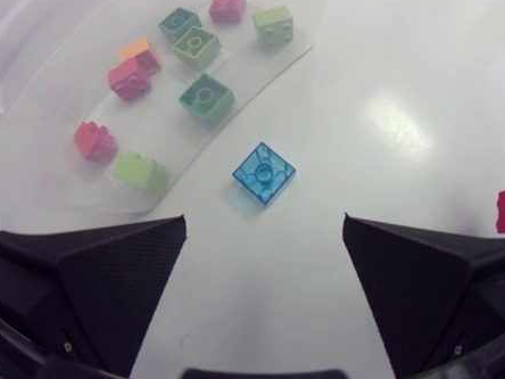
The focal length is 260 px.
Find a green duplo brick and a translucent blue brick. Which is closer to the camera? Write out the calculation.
Green duplo brick: pixel (181, 19), depth ≈ 8.1 cm
Translucent blue brick: pixel (265, 171), depth ≈ 17.7 cm
Comparison: 8.1 < 17.7
Closer: green duplo brick
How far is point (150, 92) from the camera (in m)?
0.099
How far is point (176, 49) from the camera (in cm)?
9.3
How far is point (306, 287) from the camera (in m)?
0.170
